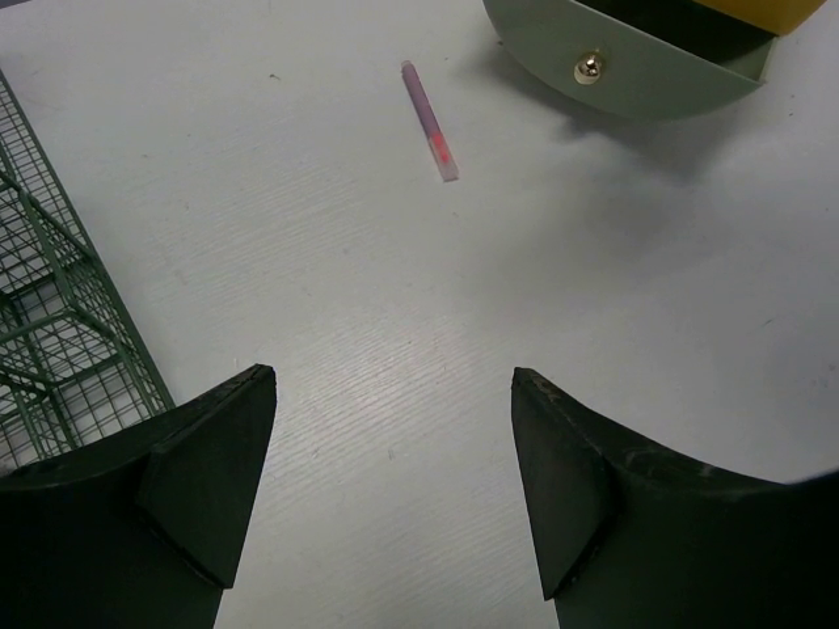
If the gripper pulled the brass knob sideways toward itself, which way would the brass knob slide, right or left, from the camera's view?
left

Moving the brass knob the least distance sideways to touch a side border, which border, left or right, would it touch?
right

